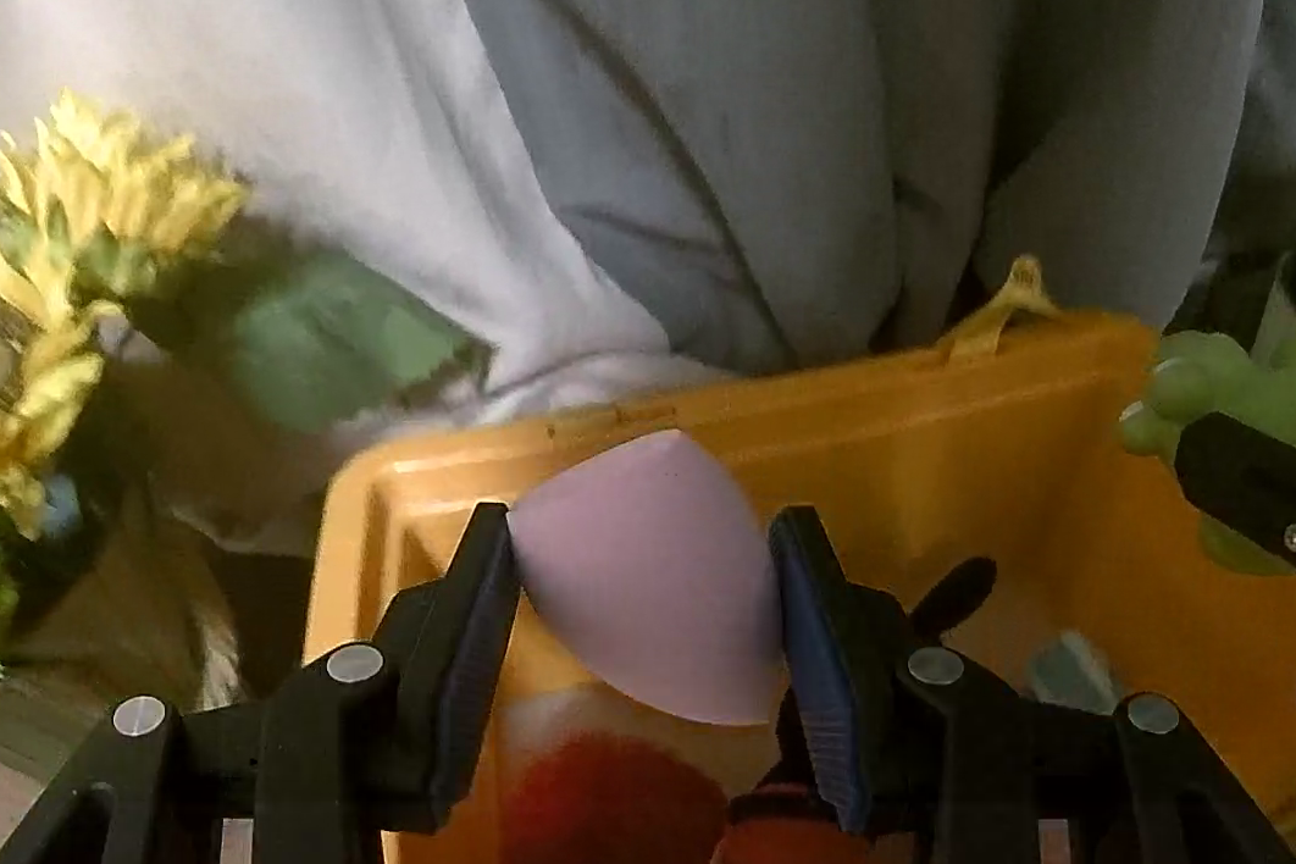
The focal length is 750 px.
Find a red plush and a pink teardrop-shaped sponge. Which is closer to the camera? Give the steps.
Red plush: pixel (608, 818), depth ≈ 18.6 cm
Pink teardrop-shaped sponge: pixel (642, 553), depth ≈ 10.0 cm
Depths: 10.0 < 18.6
Answer: pink teardrop-shaped sponge
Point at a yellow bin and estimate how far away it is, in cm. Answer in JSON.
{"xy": [928, 460], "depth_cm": 24.3}
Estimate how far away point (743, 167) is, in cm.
26.6
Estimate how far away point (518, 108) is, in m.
0.312
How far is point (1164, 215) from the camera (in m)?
0.257
